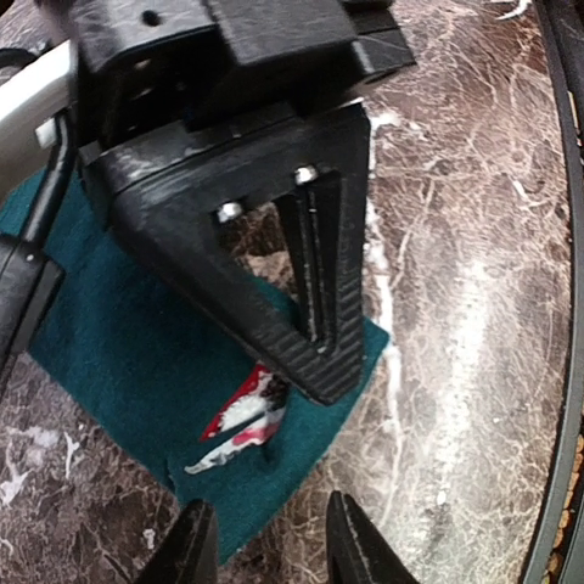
**How far must I translate sideways so my jaws align with the dark teal-green fabric sock at pixel (141,359)?**
My estimate is 4.7 cm to the left.

**Forward gap along the gripper's axis between gripper tips and the dark teal-green fabric sock at pixel (141,359)?**
6.4 cm more.

